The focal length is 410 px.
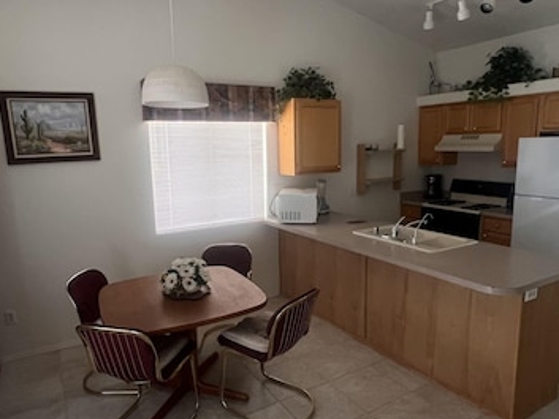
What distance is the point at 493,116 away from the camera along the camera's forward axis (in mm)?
4172

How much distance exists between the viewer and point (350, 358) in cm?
309

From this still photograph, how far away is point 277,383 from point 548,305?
1.74 metres

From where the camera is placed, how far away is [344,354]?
314 cm

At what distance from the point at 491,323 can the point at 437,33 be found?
344 cm

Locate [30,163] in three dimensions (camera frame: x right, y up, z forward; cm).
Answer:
(-184, 34, 303)

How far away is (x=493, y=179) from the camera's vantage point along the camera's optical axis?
15.1 ft

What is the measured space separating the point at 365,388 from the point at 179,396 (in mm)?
1210

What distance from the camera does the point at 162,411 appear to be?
244cm

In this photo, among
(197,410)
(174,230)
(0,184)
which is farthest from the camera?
(174,230)

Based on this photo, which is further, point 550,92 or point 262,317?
point 550,92

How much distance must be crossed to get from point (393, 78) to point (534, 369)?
3.38m

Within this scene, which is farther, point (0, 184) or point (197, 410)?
point (0, 184)

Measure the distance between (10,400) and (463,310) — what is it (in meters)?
2.94

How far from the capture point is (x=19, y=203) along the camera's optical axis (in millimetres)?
3039

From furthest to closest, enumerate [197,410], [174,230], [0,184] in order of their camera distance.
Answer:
[174,230], [0,184], [197,410]

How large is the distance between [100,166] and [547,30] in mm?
4337

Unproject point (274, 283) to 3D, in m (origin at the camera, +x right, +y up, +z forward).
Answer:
(-0.05, -0.79, 4.31)

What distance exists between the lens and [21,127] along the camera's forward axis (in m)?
2.97

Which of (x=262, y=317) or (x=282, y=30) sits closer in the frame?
(x=262, y=317)

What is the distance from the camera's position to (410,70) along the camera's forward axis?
4.80 metres

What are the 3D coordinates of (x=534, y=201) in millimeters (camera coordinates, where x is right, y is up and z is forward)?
(2245, 66, 3574)

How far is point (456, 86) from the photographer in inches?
189
